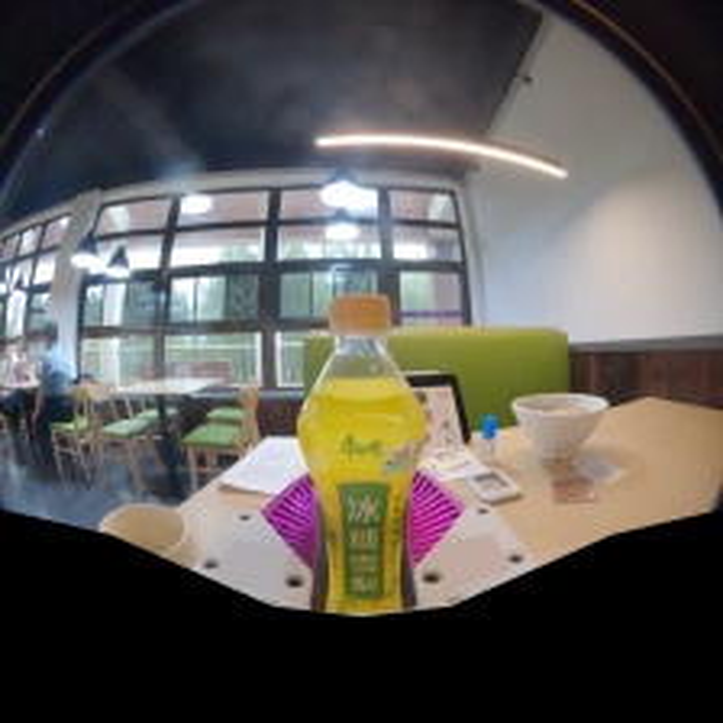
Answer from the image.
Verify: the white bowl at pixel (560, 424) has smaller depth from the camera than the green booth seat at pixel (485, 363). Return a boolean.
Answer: True
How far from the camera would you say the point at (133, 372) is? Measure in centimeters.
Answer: Roughly 265.2 cm
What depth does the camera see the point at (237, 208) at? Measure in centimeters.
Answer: Roughly 285.2 cm
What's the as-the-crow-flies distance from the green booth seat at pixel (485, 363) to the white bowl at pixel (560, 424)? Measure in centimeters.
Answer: Roughly 91.1 cm
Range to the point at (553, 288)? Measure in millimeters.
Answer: Roughly 1625 mm
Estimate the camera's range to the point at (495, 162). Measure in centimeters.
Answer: Roughly 201.3 cm
